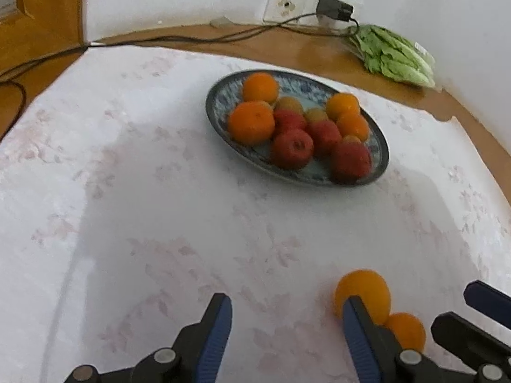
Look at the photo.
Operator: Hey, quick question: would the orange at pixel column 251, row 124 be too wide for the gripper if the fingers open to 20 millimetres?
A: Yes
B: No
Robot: A
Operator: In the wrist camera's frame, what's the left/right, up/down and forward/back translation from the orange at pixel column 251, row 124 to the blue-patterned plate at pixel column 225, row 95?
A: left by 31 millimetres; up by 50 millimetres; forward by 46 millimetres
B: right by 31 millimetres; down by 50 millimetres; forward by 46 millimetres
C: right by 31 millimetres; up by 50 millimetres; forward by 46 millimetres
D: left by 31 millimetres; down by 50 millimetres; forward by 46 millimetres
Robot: A
